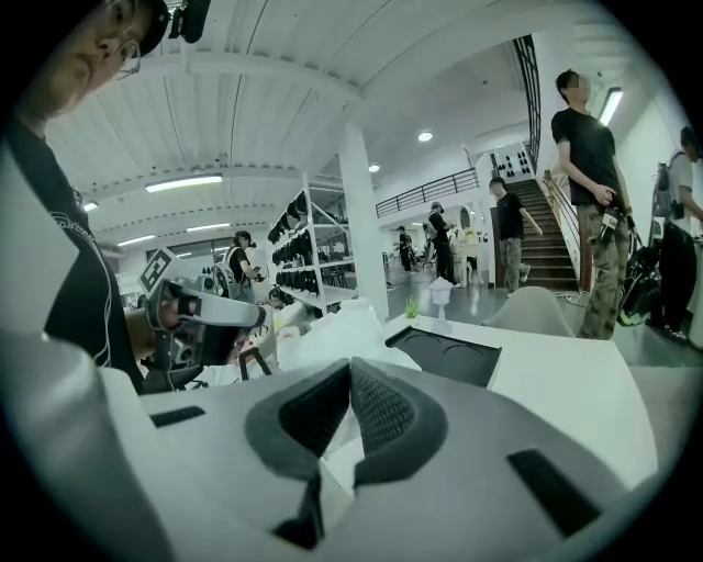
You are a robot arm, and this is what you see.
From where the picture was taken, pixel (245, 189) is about 2.9m away.
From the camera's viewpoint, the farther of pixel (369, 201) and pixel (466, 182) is pixel (466, 182).
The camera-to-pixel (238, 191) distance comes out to 2.9m.
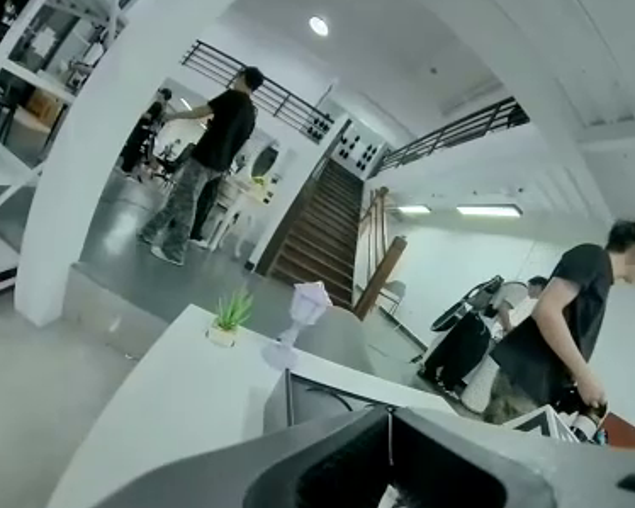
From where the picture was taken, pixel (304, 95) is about 5.6m away.
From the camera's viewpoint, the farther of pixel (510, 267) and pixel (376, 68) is pixel (376, 68).
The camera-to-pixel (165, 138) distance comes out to 4.3m.
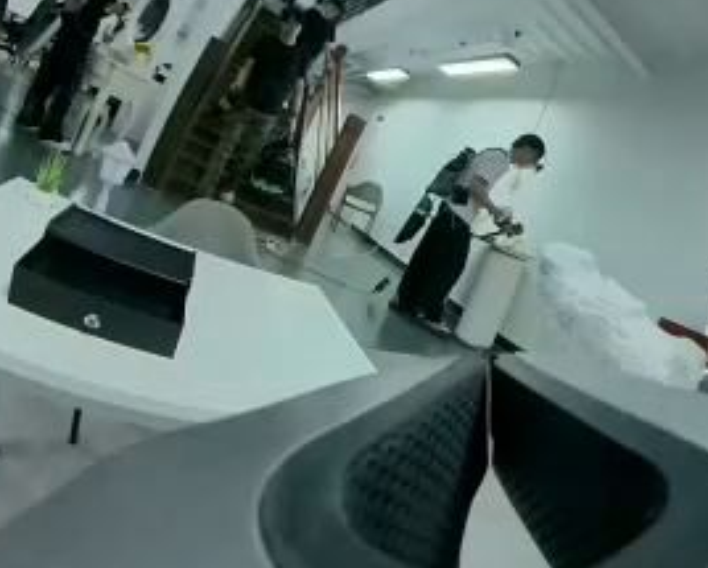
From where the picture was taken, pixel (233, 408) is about 0.6m away.
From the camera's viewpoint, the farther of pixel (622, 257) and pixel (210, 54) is pixel (210, 54).
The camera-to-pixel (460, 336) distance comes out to 2.8m.
